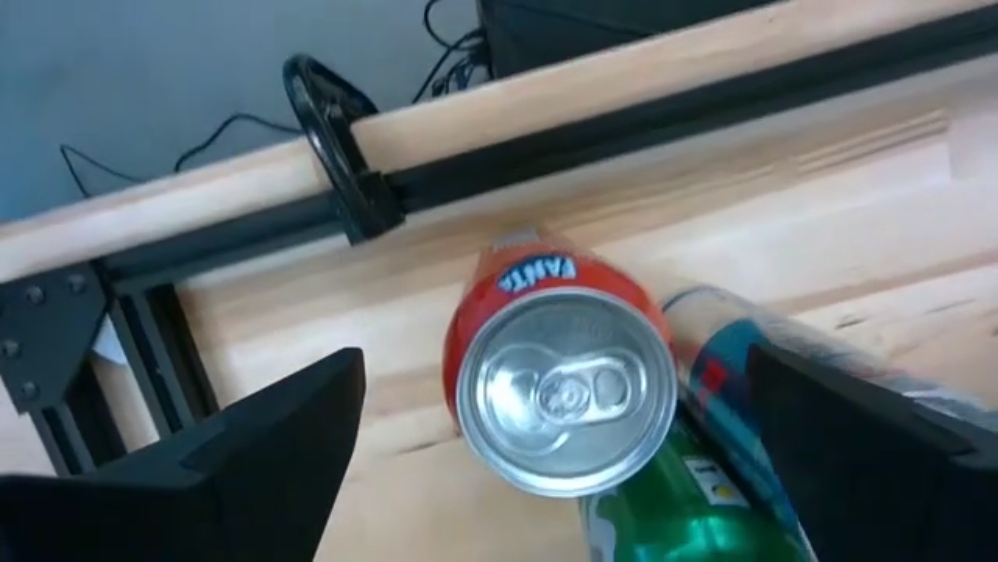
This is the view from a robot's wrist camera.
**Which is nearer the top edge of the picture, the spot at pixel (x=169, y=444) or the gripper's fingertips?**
The gripper's fingertips are closer to the top edge than the spot at pixel (x=169, y=444).

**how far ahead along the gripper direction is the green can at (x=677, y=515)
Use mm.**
19 mm in the pointing direction.

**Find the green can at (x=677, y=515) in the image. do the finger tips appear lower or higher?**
The finger tips are higher in the image.

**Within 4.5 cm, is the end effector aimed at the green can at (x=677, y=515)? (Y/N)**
N.

